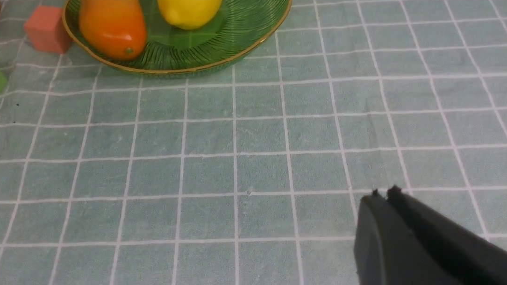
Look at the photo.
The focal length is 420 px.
**Question:** If the robot turned its wrist camera as little as possible so that the orange cube seen at 48,35 just slipped out of view, would it turn left or right?
**Answer:** Right.

**Question:** Which side, left or right, should the arm veer to avoid clipping the orange cube seen at 48,35?
**Answer:** Right.

